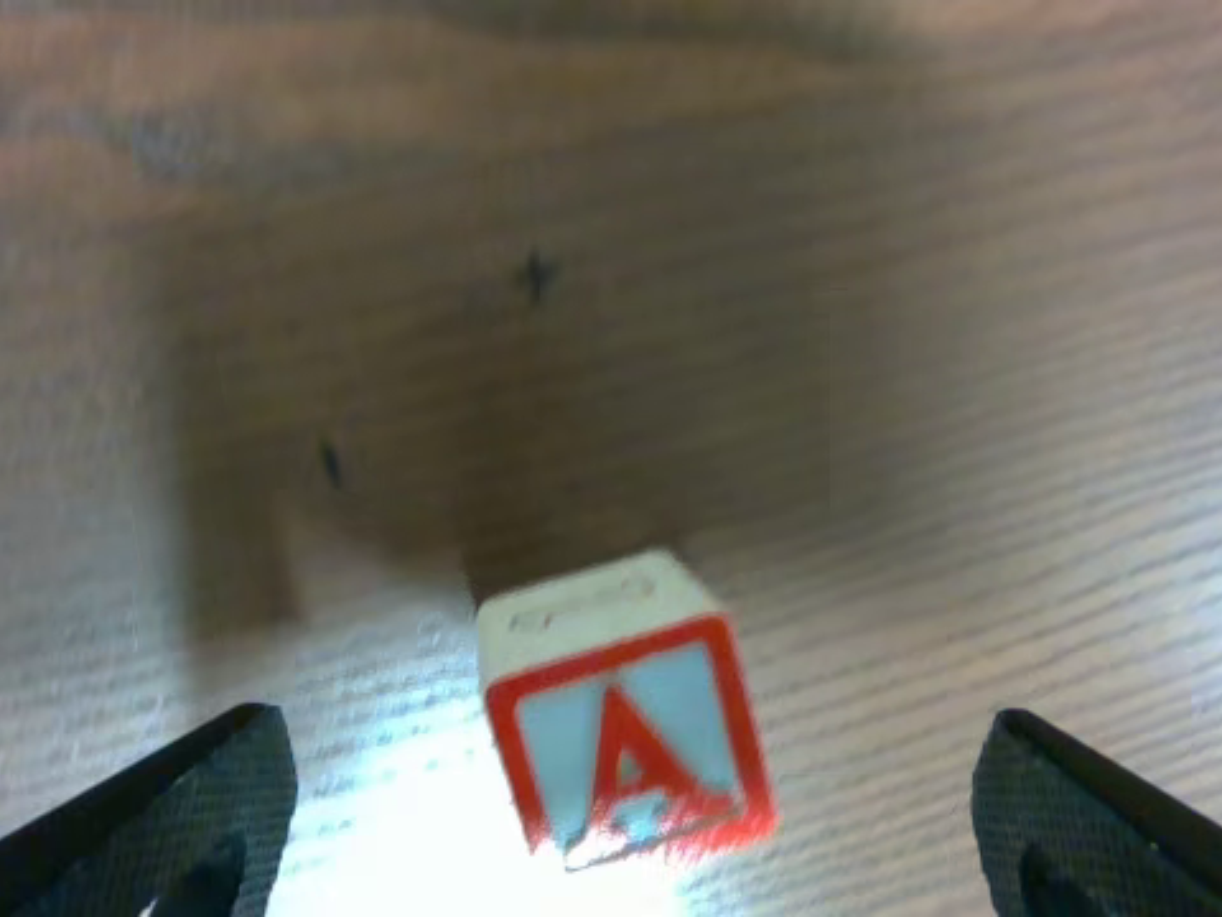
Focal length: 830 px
need width of the red-edged block at <709, 816>
[metres] A rough figure will do. Answer: 0.03 meters
Quick one: depth of the red-edged block at <709, 816> (metres)? A rough figure will do. Answer: 0.09 meters
